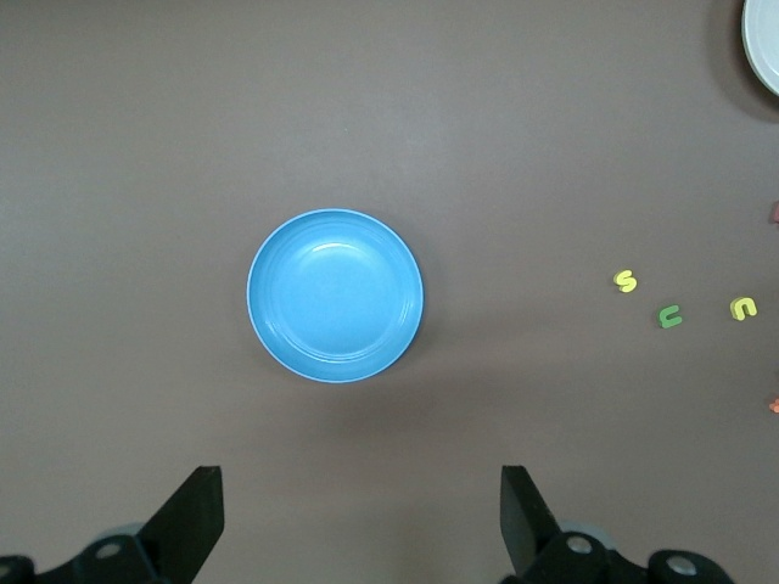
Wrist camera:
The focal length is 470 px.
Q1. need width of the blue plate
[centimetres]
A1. My estimate is 19.7 centimetres.

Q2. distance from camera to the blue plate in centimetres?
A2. Close to 54.5 centimetres.

